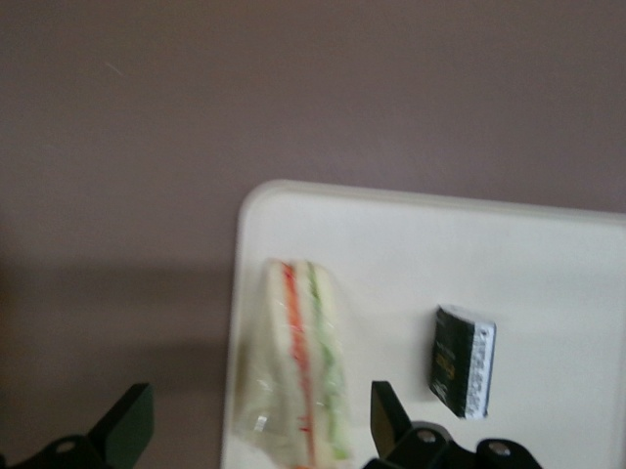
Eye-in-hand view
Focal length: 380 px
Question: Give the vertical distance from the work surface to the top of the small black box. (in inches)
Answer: 2.6 inches

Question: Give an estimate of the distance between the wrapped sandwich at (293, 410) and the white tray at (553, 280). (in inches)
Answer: 9.9 inches

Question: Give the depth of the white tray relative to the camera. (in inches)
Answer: 13.2 inches

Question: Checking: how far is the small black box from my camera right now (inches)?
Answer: 10.6 inches

